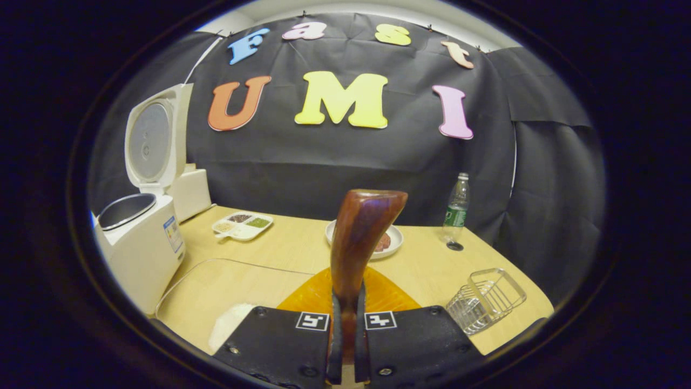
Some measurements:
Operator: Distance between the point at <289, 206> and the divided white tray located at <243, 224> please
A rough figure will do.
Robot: Estimated: 9 inches.
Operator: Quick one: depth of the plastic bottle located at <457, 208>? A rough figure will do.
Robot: Close to 16 inches.
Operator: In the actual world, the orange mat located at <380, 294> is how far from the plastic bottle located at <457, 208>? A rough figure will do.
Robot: I get 17 inches.
